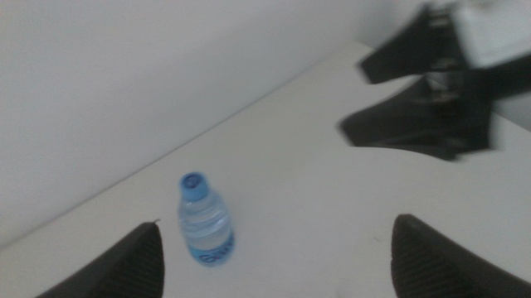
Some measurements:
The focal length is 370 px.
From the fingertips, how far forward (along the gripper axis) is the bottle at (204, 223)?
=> Approximately 271 millimetres.
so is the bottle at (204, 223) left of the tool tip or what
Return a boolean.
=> True
